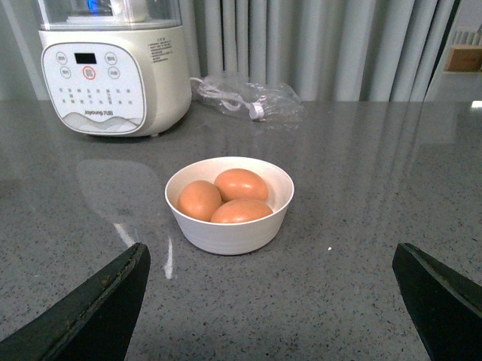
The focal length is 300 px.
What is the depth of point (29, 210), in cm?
33.0
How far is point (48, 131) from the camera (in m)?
0.543
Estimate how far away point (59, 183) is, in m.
0.380
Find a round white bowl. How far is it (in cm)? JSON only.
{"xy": [229, 236], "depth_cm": 23.9}
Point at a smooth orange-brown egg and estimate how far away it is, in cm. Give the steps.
Pixel: (242, 185)
Endpoints: (214, 184), (268, 186)
Size in pixels = √((268 − 214)² + (186 − 184)²) = 54 px
Actual size ≈ 5.4 cm
Distance from the camera = focal length × actual size / size in pixels = 300 × 5.4 / 54 = 30.0 cm
